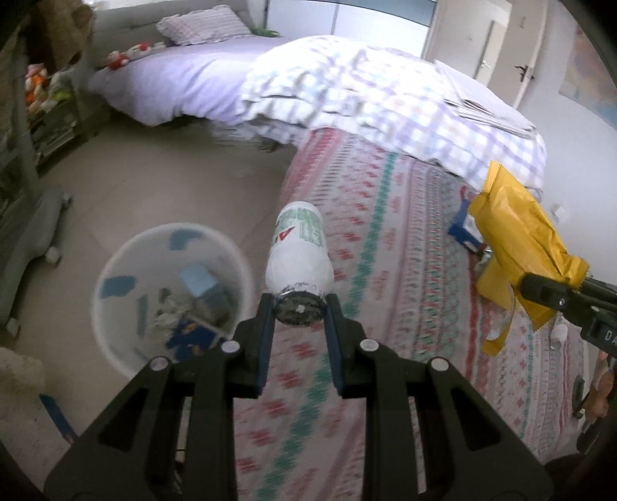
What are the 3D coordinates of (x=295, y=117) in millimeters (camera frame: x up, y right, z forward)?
(244, -7, 419)

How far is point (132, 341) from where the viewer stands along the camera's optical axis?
0.733 ft

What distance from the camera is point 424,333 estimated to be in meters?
0.206

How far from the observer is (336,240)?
262mm

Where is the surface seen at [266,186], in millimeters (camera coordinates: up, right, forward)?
(187, -110, 775)

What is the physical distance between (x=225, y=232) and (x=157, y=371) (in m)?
0.605

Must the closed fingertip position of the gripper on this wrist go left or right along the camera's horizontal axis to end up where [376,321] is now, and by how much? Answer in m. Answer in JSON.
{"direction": "right", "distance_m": 0.073}

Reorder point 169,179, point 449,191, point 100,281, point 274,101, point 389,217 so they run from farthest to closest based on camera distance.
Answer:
point 169,179 > point 274,101 > point 449,191 > point 389,217 > point 100,281

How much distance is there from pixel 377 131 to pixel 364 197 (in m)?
0.145

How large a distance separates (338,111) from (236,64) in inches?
13.93

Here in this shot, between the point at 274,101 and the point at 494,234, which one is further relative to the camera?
the point at 274,101

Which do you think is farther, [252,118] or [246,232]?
[246,232]

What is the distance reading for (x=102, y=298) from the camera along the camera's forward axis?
18.8 centimetres

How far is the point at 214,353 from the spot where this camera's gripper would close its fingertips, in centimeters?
6.4

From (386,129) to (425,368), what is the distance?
0.379 meters

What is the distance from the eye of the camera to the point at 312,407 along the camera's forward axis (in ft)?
0.509

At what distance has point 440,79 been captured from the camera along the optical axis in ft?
1.100

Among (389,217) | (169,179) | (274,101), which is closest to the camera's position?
(389,217)

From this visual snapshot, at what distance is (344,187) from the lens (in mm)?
322

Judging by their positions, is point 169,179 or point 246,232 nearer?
point 246,232

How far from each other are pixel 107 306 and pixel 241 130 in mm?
792

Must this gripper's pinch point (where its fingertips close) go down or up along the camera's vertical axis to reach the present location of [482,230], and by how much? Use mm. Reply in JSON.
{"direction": "up", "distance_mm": 45}

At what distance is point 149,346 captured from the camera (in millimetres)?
262

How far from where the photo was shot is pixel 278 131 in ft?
1.723

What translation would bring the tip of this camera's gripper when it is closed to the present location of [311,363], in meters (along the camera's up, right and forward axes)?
(-0.066, 0.010, 0.049)

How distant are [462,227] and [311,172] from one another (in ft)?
0.770

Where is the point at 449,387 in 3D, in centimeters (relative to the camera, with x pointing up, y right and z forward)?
(-4.4, 4.5, 5.1)
